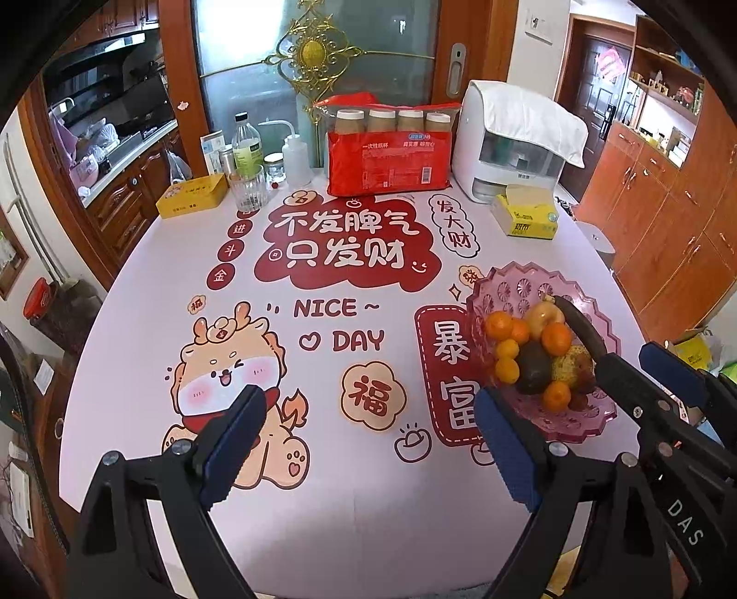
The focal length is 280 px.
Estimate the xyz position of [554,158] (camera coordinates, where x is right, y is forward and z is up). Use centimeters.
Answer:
(43.8, 47.8, 35.9)

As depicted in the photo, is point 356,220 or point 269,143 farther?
point 269,143

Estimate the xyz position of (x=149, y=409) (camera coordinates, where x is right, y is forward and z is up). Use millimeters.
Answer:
(-311, 298, -139)

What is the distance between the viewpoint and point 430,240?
508mm

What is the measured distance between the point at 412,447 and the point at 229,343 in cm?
28.0

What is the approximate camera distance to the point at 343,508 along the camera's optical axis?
9.98 inches

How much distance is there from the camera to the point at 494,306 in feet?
1.228

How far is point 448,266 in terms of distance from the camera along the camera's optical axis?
0.468 metres

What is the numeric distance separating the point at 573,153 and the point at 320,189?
1.992 feet

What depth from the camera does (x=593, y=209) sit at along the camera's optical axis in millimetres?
1555

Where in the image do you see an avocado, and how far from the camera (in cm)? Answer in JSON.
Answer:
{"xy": [535, 371], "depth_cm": 30.0}

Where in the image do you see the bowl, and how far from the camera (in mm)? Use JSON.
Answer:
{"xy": [511, 281], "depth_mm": 383}

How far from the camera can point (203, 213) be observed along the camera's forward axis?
0.565 metres

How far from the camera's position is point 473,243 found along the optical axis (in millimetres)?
509

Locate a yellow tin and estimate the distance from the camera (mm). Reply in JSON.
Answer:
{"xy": [191, 196], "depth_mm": 541}

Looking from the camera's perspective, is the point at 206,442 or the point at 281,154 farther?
the point at 281,154

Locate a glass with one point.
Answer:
(248, 189)

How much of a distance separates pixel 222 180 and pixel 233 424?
69.7cm

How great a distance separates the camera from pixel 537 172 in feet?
1.657

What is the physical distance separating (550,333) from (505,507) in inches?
8.84

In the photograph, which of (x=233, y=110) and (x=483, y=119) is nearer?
(x=483, y=119)
